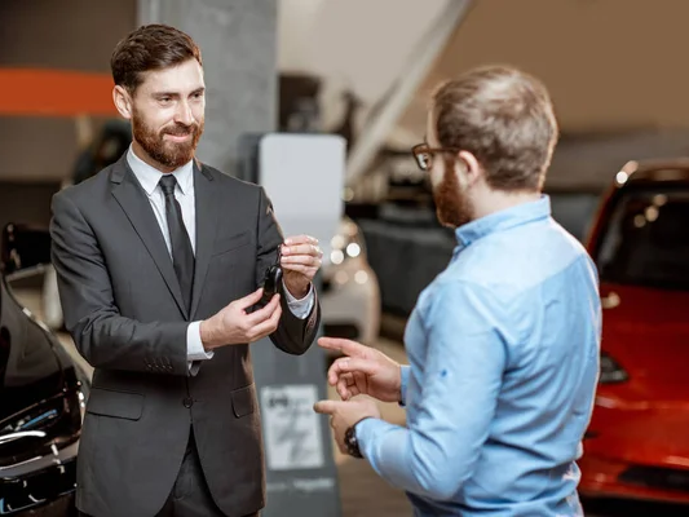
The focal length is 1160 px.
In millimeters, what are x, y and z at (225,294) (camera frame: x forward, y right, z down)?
(2463, -254, 76)

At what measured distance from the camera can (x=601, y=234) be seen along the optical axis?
5.62 m

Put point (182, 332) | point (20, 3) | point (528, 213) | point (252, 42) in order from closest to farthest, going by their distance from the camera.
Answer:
point (528, 213), point (182, 332), point (252, 42), point (20, 3)

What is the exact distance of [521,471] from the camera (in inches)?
76.4

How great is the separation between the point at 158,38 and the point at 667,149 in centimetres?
1920

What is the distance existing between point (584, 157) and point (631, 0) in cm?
290

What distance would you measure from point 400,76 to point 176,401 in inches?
468

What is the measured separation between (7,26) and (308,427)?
9070 millimetres

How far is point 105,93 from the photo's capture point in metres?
12.3

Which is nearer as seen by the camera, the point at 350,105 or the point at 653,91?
the point at 350,105

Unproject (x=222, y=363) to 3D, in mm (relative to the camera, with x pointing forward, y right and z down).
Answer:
(2525, -266, 230)

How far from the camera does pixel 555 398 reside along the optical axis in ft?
6.36

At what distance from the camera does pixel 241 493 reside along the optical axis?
2.53 meters

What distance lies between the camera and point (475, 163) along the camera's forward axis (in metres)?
1.90

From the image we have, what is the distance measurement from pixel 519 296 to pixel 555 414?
229 mm

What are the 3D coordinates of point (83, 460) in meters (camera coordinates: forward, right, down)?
(2.47, -0.56, 0.43)

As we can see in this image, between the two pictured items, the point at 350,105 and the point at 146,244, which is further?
the point at 350,105

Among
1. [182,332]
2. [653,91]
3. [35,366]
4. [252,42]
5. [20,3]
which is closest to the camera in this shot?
[182,332]

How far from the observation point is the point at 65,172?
1247cm

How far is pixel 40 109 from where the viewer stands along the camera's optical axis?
1253 centimetres

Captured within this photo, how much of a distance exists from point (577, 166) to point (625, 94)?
5.09ft

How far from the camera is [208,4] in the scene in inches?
168

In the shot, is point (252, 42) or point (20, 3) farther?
point (20, 3)
